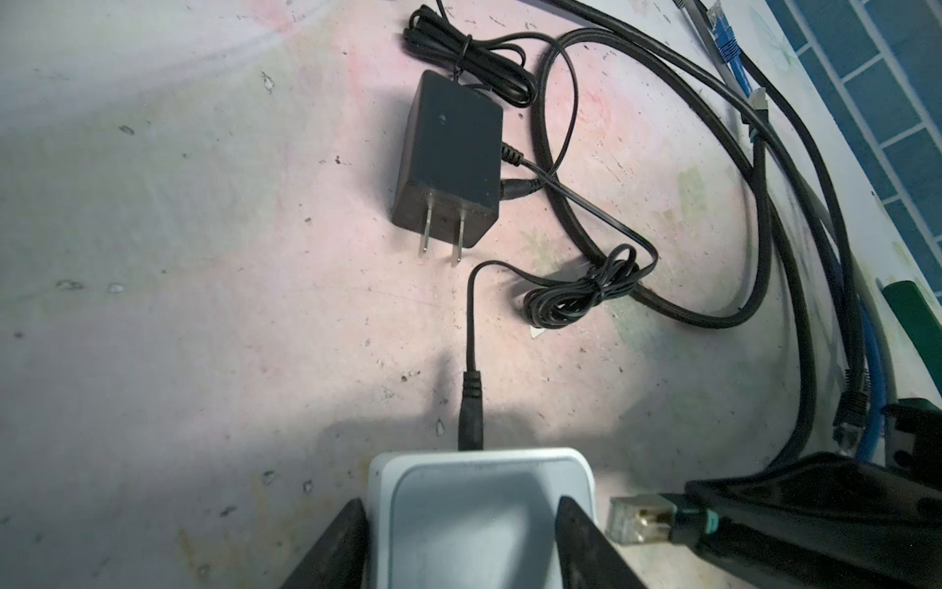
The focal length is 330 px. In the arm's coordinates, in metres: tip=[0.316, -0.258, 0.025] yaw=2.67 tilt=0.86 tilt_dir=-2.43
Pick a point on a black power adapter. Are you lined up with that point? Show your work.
Black power adapter: at (446, 203)
Spot straight below the gripper: (455, 513)
Error right in the picture ≈ -0.006 m
Error up in the picture ≈ 0.091 m
Picture right, in the arm's axes = (cos(yaw), sin(yaw)) = (cos(2.67), sin(2.67)) = (-0.891, 0.454)
Picture up, in the arm's axes = (-sin(yaw), cos(yaw)) = (-0.454, -0.891)
Move = error right * picture right + error up * picture up = -0.006 * (-0.891, 0.454) + 0.091 * (-0.454, -0.891) = (-0.036, -0.084) m
Target = tip + move = (0.316, -0.258) + (-0.036, -0.084) = (0.280, -0.342) m
Length of the move = sqrt((-0.036)^2 + (-0.084)^2) = 0.091 m
Lined up (within 0.02 m)? 0.091 >= 0.02, so no
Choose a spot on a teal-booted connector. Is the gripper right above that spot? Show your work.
Teal-booted connector: at (724, 38)
Spot straight below the gripper: (455, 513)
Error right in the picture ≈ 0.246 m
Error up in the picture ≈ 0.319 m
Picture right, in the arm's axes = (cos(yaw), sin(yaw)) = (cos(2.67), sin(2.67)) = (-0.891, 0.454)
Picture up, in the arm's axes = (-sin(yaw), cos(yaw)) = (-0.454, -0.891)
Move = error right * picture right + error up * picture up = 0.246 * (-0.891, 0.454) + 0.319 * (-0.454, -0.891) = (-0.364, -0.173) m
Target = tip + move = (0.316, -0.258) + (-0.364, -0.173) = (-0.048, -0.431) m
Length of the move = sqrt((-0.364)^2 + (-0.173)^2) = 0.403 m
Lined up (within 0.02 m)? 0.403 >= 0.02, so no
